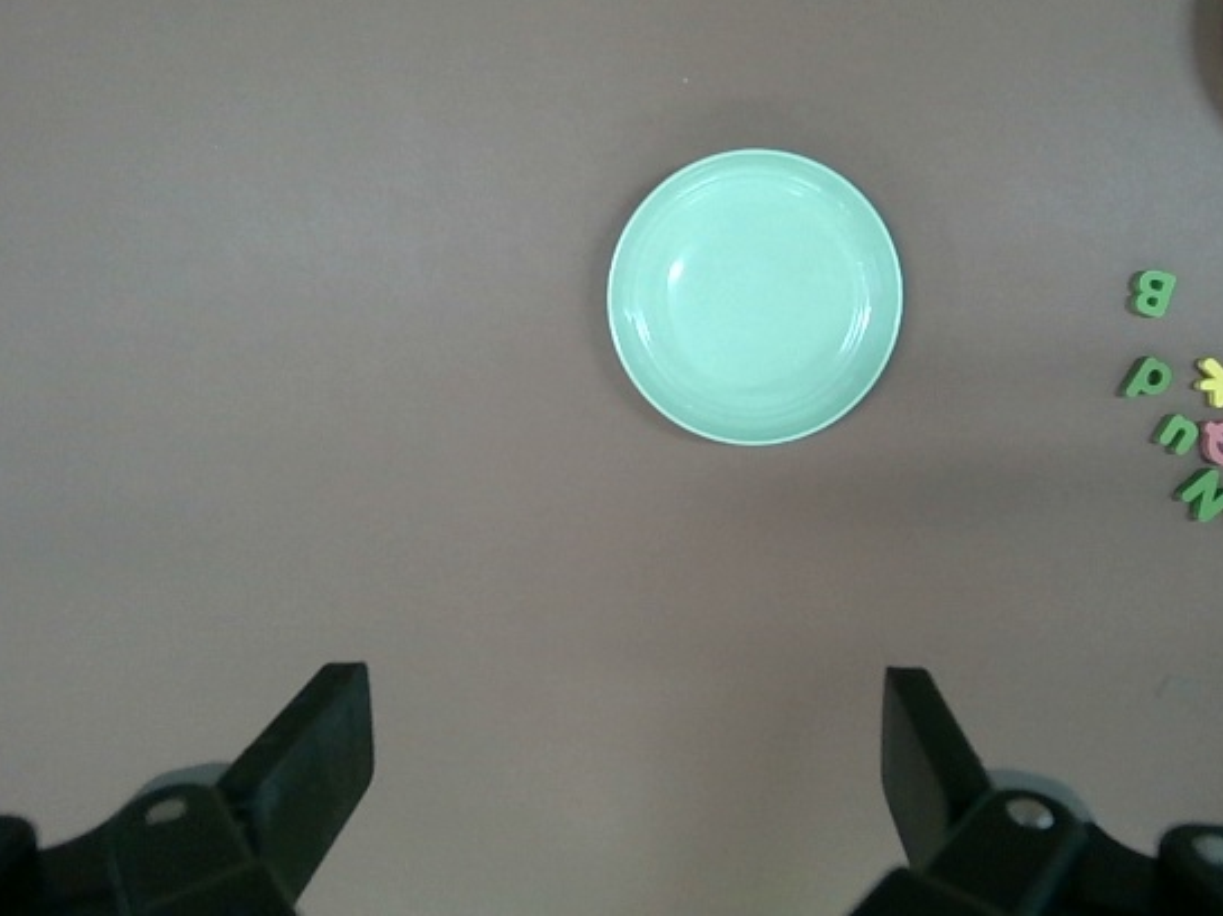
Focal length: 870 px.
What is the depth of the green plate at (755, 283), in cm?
59.1
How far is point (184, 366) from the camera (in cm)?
61.6
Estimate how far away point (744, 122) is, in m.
0.599
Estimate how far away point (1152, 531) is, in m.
0.639
